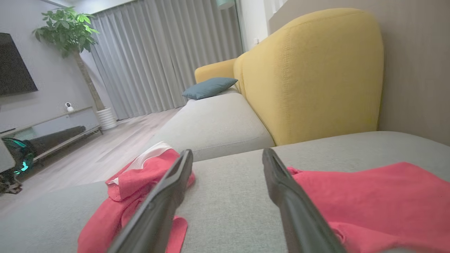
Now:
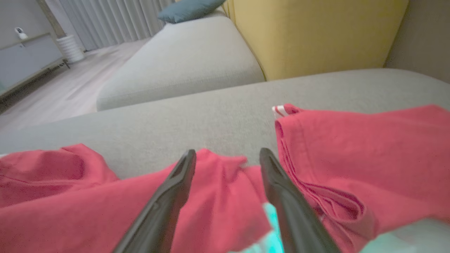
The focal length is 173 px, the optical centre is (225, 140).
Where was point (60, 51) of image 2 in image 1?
[98, 120]
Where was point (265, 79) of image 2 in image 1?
[275, 144]
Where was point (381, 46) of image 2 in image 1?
[370, 114]
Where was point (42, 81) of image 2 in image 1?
[77, 145]
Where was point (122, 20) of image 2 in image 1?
[152, 96]
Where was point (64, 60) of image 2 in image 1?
[99, 128]
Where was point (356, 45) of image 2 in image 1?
[347, 115]
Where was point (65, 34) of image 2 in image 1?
[104, 107]
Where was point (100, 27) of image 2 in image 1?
[133, 102]
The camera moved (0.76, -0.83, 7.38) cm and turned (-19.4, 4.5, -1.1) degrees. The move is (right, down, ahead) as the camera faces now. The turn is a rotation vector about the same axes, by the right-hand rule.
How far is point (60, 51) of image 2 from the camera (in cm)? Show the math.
Match in image 1: (98, 120)
Lens distortion: too large to triangulate
Depth ≈ 227.9 cm
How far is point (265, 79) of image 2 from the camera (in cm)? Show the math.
Match in image 1: (275, 144)
Lens distortion: small
Corrected for the turn = (275, 144) rotated by (19.4, -4.5, 1.1) degrees = (263, 85)
Disparity in y = 85 − 79 = 6 px, too small to triangulate
Depth ≈ 56.5 cm
